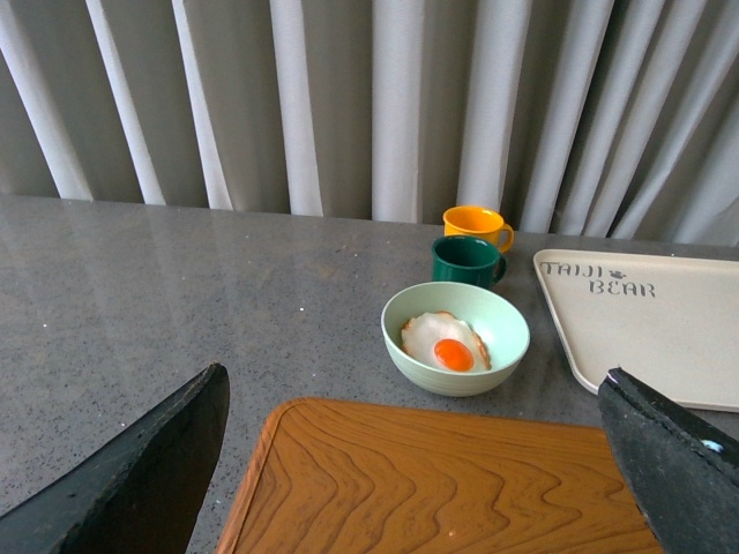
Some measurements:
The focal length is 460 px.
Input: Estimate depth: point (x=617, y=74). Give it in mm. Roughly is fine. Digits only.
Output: 550
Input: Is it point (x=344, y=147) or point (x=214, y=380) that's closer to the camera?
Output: point (x=214, y=380)
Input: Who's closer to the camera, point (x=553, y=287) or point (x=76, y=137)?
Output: point (x=553, y=287)
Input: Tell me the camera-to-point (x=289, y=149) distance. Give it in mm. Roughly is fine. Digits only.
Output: 672
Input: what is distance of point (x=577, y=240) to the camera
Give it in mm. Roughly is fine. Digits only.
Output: 682
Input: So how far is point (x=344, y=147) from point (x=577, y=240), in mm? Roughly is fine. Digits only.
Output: 374
